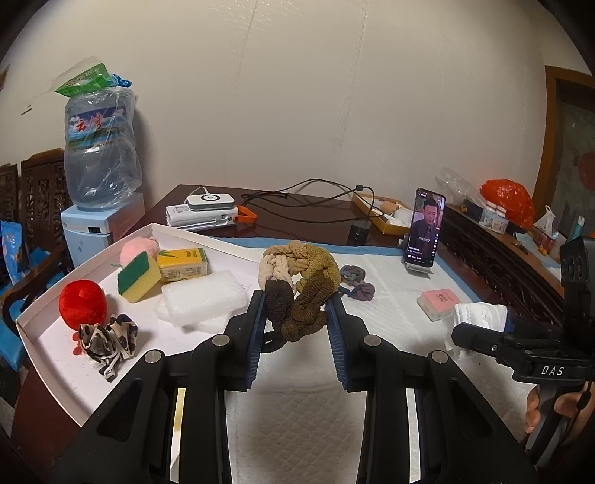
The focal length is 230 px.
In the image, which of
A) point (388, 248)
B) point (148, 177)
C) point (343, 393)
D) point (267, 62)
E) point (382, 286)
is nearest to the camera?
point (343, 393)

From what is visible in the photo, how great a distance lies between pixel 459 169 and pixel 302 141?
738 millimetres

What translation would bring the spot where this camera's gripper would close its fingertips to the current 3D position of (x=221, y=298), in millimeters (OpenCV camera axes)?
(-79, 24, 102)

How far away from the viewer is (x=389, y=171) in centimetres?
80.8

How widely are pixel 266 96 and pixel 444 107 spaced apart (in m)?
0.730

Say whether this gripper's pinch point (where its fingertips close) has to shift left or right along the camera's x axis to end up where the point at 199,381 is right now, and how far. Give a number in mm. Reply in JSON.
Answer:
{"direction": "left", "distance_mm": 28}

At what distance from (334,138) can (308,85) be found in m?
0.212

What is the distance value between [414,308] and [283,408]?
26.1cm

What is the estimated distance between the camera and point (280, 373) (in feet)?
0.673

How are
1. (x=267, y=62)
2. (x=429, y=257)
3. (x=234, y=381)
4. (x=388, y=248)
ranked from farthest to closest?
(x=267, y=62) → (x=388, y=248) → (x=429, y=257) → (x=234, y=381)

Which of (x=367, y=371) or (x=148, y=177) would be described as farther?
(x=148, y=177)

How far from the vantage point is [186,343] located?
0.210 metres

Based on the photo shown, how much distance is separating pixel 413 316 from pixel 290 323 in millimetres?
279

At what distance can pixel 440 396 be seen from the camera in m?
0.046

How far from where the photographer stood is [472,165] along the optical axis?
0.814 meters

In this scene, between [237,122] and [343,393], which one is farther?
[237,122]

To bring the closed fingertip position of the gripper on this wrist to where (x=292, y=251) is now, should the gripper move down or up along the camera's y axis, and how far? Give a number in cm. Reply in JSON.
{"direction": "up", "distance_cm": 3.0}

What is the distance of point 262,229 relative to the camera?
1.613 feet

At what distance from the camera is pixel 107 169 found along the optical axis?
48.8 cm

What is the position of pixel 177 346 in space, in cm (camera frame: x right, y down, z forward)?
(-12.5, 11.0, 20.4)

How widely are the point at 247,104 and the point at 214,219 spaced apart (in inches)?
18.15

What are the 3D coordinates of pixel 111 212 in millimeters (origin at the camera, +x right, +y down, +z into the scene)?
(-560, -93, 529)

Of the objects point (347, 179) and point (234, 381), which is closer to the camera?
point (234, 381)

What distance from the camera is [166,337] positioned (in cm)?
20.9

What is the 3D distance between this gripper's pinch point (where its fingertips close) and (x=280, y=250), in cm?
3.2

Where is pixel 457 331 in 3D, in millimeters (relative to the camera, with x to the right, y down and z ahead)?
(123, 67, 132)

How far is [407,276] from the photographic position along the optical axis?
0.409 meters
